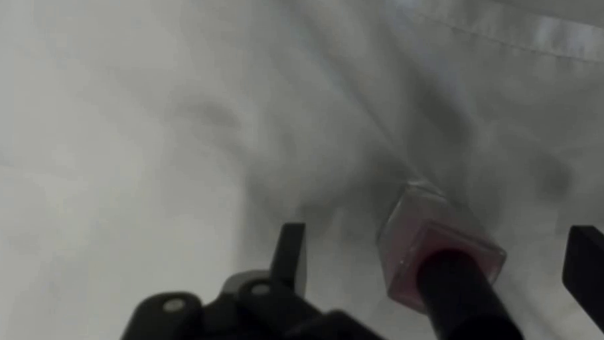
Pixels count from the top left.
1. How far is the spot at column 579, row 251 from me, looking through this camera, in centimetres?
Approx. 14.3 centimetres
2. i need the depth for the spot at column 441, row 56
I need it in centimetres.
Approx. 16.2 centimetres
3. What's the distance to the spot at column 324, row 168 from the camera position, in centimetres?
Approx. 17.4 centimetres
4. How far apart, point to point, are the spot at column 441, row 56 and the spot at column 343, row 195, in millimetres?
Approx. 59 millimetres
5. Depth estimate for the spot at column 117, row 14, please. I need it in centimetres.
Approx. 16.8 centimetres
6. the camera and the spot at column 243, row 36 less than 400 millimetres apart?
Yes
